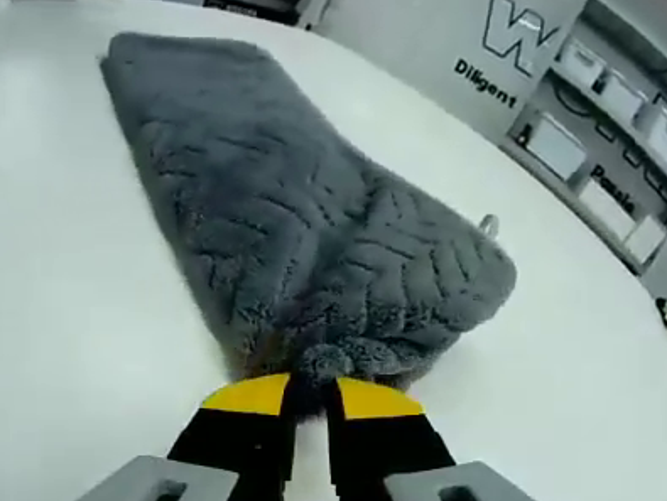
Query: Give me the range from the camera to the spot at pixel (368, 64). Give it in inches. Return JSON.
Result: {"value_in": 37.7}
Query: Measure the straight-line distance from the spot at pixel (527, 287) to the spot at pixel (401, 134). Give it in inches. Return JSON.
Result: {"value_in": 11.2}
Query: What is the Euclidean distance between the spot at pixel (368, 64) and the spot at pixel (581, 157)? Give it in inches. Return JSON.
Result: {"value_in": 66.2}
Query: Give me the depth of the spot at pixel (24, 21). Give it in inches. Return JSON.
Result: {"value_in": 9.6}
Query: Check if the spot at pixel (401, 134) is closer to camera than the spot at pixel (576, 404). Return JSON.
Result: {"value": false}
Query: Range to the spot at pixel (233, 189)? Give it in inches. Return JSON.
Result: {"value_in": 6.3}
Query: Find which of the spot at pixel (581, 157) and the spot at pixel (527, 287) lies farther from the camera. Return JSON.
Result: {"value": "spot at pixel (581, 157)"}
